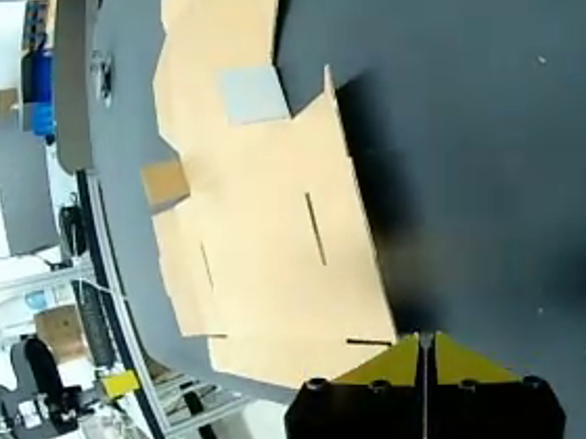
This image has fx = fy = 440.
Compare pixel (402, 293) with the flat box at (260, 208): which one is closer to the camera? Pixel (402, 293)
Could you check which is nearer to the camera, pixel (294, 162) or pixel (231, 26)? Pixel (294, 162)
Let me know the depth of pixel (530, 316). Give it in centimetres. 16.1 cm
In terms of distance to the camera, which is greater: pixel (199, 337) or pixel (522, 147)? Pixel (199, 337)
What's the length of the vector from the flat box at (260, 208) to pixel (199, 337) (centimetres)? 25.0 cm
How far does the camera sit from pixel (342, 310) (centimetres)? 26.3 cm
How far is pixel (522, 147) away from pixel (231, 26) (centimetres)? 25.3 cm
